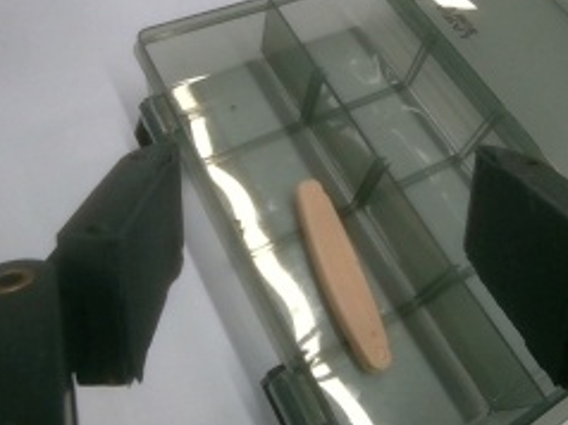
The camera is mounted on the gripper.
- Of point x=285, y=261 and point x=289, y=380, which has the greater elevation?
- Point x=289, y=380
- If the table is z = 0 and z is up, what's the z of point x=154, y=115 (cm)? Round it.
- 3 cm
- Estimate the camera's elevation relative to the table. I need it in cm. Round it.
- 21 cm
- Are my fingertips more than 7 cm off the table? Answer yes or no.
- Yes
